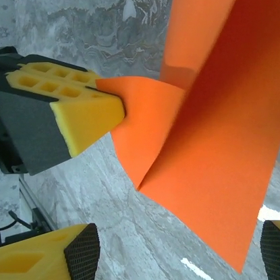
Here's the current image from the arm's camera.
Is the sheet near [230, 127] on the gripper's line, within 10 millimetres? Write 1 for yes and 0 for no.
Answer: 0
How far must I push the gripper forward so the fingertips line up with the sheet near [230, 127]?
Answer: 2.2 inches from the fingertips.
